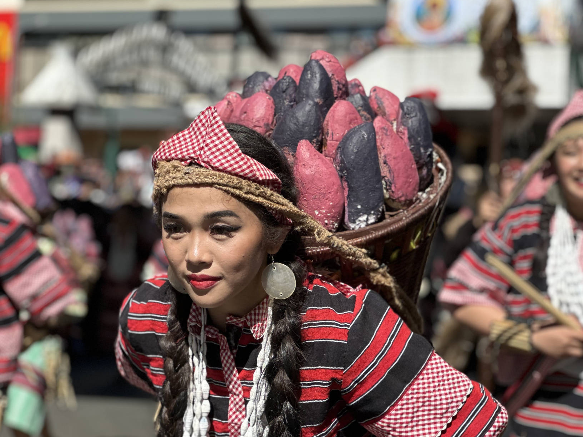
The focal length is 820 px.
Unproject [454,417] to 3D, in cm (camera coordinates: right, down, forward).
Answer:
(37, 46, 186)

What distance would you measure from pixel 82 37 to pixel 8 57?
9.47 ft

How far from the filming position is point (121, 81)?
1353cm

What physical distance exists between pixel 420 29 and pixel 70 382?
20.3 feet

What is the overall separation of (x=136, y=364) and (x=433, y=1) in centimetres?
914

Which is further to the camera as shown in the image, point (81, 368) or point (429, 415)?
point (81, 368)

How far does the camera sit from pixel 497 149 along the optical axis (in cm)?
470

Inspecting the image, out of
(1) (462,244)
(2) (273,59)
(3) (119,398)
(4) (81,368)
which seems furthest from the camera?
(2) (273,59)

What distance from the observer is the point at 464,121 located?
40.5ft

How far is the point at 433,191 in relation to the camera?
7.15ft

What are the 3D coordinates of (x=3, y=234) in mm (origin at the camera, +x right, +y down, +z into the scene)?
(-1206, 67, 3432)

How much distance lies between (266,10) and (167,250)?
78.4 feet

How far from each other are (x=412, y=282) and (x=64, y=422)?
5.23 meters

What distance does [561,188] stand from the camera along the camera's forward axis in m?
3.04

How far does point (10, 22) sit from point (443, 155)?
29.0m

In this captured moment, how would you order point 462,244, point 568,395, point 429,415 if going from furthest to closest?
point 462,244, point 568,395, point 429,415

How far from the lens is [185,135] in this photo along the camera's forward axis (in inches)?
71.4

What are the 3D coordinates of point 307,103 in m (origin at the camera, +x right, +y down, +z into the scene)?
(0.04, -0.29, 2.08)

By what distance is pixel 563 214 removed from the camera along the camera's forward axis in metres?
2.96

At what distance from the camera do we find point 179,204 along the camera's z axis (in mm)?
1775

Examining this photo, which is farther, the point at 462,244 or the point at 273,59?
the point at 273,59

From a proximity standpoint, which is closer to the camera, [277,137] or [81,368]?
[277,137]

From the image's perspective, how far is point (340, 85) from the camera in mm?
2230
